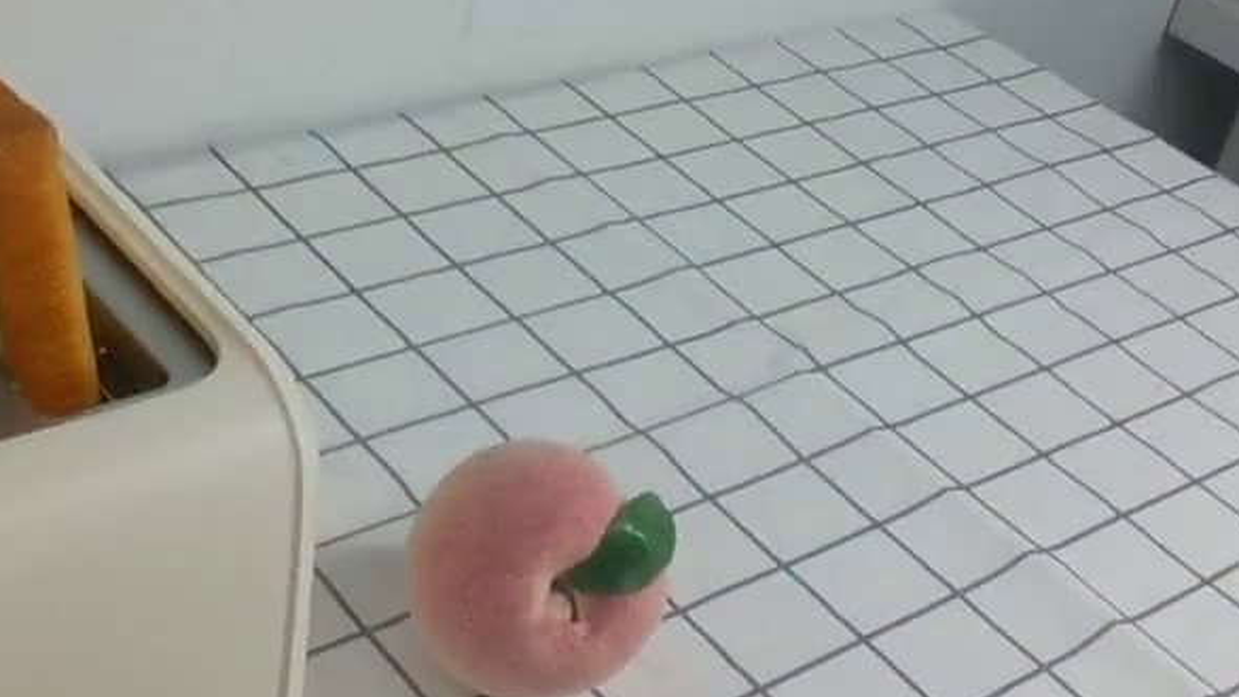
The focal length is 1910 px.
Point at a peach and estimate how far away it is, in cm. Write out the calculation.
Position in the image: (532, 553)
Endpoints: (423, 506), (644, 640)
Span in the image = sqrt((644 - 423)**2 + (640 - 506)**2) = 258 px
Physical span ~ 7.6 cm
Depth = focal length * physical span / span in the image = 1910 * 7.6 / 258 = 56.3 cm
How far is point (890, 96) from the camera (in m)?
1.00
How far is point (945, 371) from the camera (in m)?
0.79
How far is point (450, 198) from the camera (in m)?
0.81
